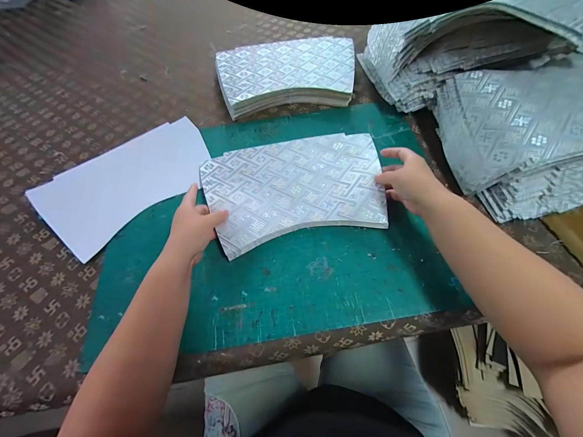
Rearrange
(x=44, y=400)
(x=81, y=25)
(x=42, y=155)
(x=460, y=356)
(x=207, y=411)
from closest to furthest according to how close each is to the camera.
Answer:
(x=44, y=400)
(x=207, y=411)
(x=42, y=155)
(x=460, y=356)
(x=81, y=25)

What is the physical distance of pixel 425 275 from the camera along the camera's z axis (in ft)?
1.239

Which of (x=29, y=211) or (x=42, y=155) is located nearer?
(x=29, y=211)

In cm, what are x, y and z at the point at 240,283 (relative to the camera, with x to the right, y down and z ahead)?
(-7.7, 10.0, 38.9)

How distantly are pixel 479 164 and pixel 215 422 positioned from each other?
615mm

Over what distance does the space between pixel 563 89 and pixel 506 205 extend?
210 mm

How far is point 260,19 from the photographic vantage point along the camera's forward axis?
0.807 meters

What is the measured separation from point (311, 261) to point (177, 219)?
0.209 m

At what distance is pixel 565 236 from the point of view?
393 millimetres

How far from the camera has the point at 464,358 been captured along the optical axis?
0.781 meters

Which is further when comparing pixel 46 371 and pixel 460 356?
pixel 460 356

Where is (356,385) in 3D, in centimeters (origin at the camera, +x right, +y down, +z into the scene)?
(11.2, 28.9, 44.1)

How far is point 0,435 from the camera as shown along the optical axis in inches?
41.24

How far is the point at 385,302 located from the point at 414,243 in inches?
4.22

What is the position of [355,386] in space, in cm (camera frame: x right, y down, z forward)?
(11.0, 29.1, 44.2)

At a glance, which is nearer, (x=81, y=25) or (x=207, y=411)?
(x=207, y=411)

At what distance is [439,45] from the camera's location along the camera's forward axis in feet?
1.550

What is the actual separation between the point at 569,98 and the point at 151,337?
68.9 centimetres

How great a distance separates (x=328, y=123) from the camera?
554 mm

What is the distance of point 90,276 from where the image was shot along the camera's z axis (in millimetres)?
418

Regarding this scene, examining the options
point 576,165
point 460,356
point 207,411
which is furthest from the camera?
point 460,356

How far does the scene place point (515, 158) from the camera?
0.378 m

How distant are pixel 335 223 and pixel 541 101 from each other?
0.378 metres
